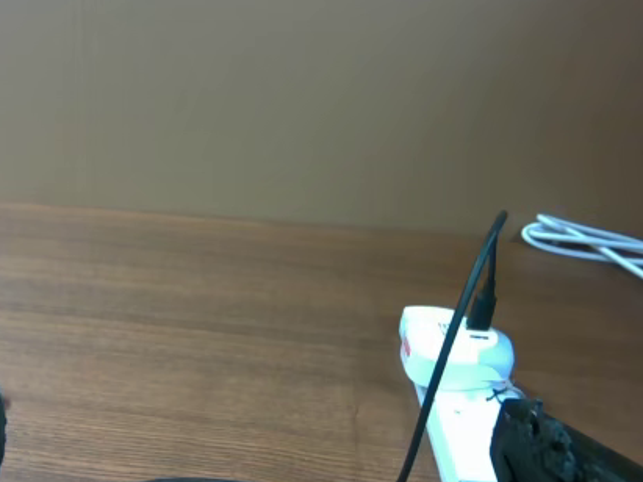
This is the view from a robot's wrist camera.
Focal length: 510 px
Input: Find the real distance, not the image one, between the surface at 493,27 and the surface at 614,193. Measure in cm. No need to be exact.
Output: 26 cm
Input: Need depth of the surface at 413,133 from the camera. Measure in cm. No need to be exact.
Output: 61 cm
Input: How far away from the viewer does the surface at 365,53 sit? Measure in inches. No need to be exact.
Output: 22 in
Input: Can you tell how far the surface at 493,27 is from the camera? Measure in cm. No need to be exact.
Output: 56 cm
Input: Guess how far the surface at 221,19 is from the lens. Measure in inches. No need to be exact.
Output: 21 in
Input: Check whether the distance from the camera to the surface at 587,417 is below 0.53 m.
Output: yes
